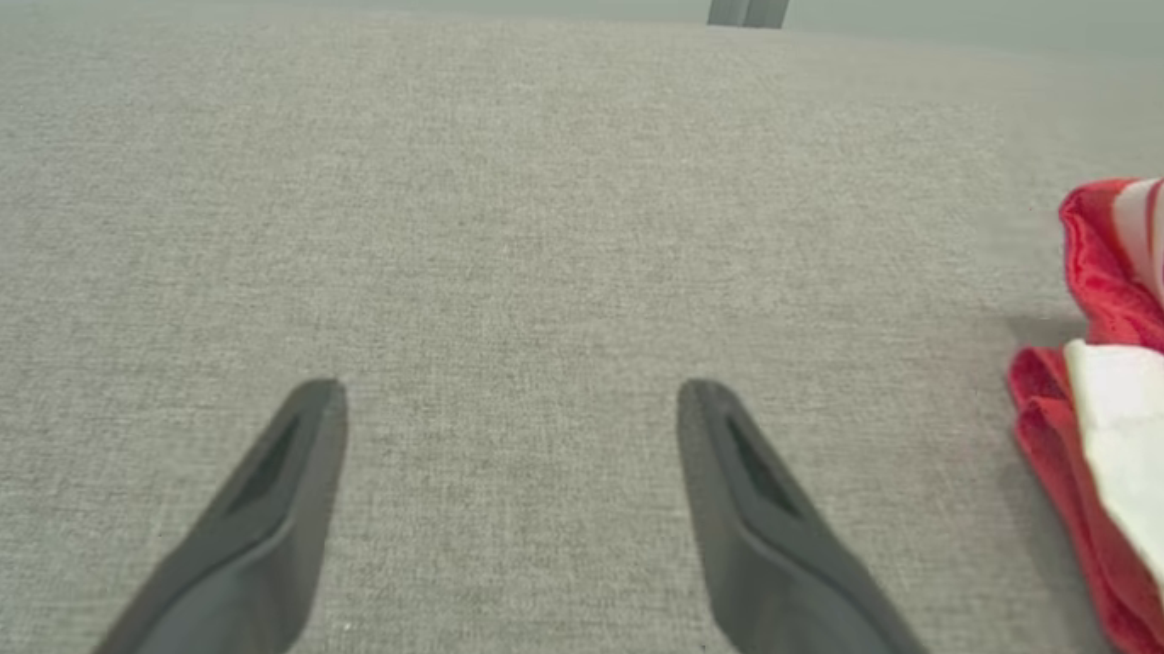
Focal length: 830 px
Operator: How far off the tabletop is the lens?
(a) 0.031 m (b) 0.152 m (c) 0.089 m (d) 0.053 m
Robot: (b) 0.152 m
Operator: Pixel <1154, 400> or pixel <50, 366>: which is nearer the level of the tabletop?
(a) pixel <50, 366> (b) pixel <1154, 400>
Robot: (a) pixel <50, 366>
